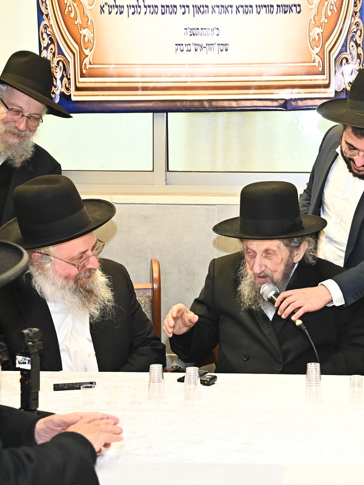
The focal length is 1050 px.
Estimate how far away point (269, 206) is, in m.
2.930
